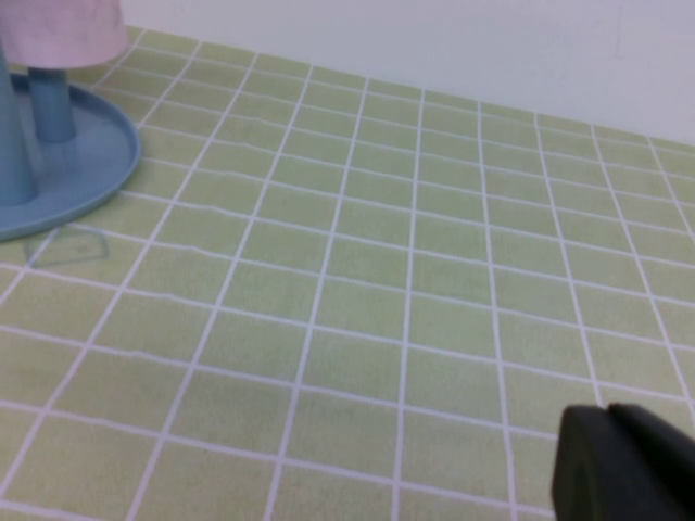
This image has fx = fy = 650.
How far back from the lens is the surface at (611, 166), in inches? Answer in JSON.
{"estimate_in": 19.8}

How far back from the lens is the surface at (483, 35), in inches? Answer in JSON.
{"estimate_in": 20.2}

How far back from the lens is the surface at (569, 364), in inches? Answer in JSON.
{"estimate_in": 13.5}

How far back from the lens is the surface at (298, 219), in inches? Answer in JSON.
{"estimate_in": 15.6}

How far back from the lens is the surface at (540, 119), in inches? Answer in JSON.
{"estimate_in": 21.3}

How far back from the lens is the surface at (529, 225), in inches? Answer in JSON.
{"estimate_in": 16.9}

